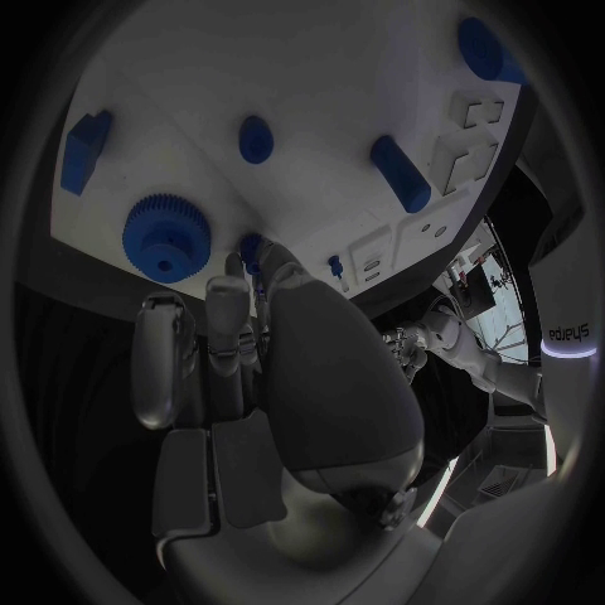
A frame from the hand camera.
Operator: Find the depth of point (363,126). Answer in cm. Don't use digits.
Robot: Seven centimetres
Operator: Find the depth of point (228,240). Answer in cm. Don't use digits.
Robot: Twelve centimetres
Operator: Find the depth of point (184,198). Answer in cm. Don't use digits.
Robot: Eight centimetres
